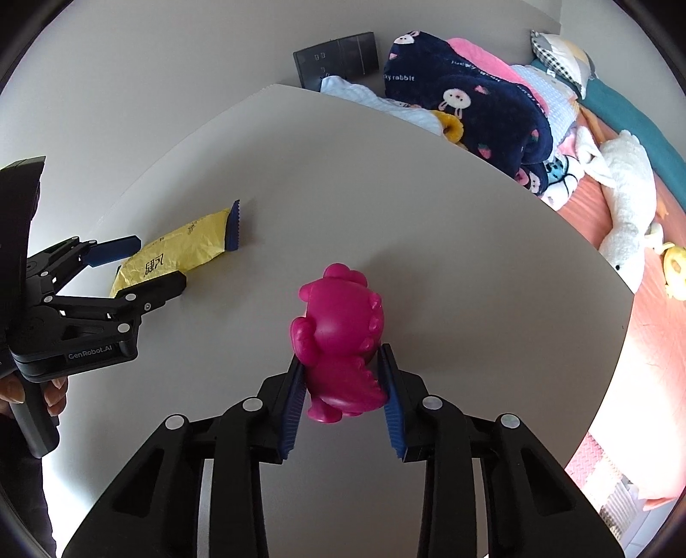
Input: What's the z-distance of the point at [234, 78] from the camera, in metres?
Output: 0.249m
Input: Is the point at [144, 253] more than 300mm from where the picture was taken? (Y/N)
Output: N
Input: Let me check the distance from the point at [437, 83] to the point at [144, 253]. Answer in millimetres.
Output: 425mm
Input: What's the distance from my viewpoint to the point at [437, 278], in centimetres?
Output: 13.9cm
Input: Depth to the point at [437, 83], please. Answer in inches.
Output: 11.2in
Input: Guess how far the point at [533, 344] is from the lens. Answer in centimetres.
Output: 11.6cm
